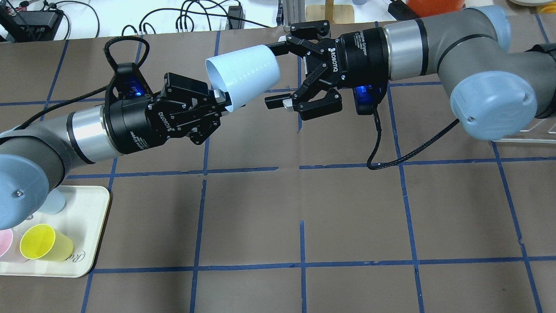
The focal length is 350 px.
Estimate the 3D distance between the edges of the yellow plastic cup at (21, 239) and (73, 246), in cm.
10.0
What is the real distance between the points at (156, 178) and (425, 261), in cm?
66.9
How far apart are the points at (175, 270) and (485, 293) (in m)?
0.671
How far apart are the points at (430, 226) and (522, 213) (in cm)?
21.2
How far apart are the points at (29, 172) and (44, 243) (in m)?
0.528
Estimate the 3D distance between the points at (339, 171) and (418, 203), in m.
0.198
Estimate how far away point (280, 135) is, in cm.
92.5
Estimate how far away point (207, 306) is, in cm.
76.2
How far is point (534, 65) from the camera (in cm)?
37.9
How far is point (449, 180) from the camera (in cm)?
85.0
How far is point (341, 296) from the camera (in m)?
0.752
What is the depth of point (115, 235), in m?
0.836
